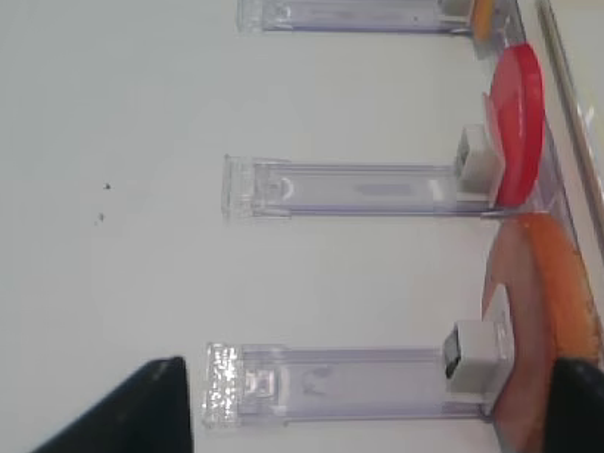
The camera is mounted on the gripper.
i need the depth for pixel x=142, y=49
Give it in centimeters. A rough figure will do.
47 centimetres
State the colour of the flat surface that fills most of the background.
White or light grey
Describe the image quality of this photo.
The photo is evenly lit but slightly soft, with the dark shapes at the bottom edges out of focus.
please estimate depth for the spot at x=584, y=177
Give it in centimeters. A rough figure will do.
40 centimetres
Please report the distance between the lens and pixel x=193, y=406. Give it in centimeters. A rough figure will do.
33 centimetres
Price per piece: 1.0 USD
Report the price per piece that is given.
1.0 USD
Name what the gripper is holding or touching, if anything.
Nothing that can be seen
